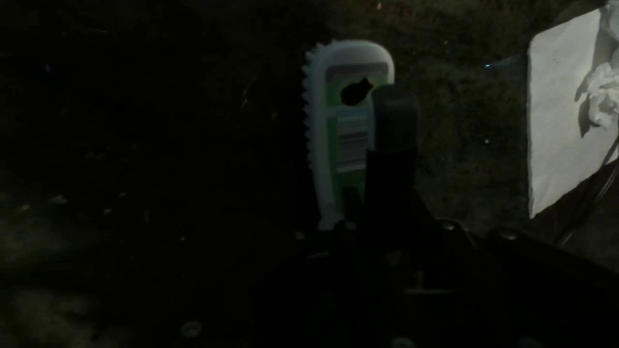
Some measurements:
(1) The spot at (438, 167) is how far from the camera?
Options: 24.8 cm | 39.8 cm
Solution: 24.8 cm
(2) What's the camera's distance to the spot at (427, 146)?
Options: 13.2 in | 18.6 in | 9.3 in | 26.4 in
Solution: 9.3 in
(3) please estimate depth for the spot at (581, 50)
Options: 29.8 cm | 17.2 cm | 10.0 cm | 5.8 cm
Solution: 29.8 cm
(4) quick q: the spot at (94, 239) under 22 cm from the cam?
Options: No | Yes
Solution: Yes
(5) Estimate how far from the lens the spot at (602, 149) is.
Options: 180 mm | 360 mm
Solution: 360 mm
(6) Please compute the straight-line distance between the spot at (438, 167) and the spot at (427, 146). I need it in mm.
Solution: 20 mm
